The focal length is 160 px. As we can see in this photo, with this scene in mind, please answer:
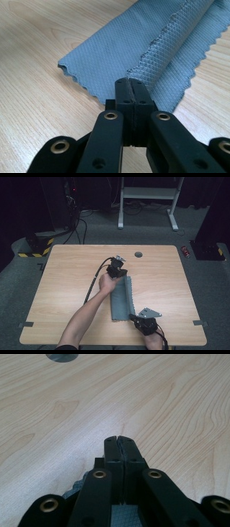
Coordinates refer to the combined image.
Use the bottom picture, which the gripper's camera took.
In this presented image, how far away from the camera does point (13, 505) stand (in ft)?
0.42

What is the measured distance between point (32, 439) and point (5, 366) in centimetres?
12.3

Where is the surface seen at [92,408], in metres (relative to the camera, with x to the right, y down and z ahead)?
(-0.029, -0.040, 0.193)

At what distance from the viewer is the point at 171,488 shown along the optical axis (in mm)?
66

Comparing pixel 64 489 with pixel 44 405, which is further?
pixel 44 405

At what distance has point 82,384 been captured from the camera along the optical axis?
0.21 meters

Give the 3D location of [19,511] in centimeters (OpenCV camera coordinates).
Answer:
(-8.3, 6.2, 12.9)

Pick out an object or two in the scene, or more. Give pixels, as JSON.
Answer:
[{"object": "round grey cable grommet", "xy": [60, 356]}]

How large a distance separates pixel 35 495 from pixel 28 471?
0.02m

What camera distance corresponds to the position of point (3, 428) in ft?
0.52

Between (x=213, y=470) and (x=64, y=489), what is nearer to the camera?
(x=64, y=489)

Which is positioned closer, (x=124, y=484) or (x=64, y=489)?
(x=124, y=484)

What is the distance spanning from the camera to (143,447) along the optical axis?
18.1 cm

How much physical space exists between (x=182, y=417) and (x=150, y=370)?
0.09 metres

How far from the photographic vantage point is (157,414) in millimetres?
208

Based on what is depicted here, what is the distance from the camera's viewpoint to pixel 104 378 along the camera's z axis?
22.2 centimetres

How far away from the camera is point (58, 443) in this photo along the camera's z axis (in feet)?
0.54

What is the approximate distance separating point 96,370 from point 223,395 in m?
0.20
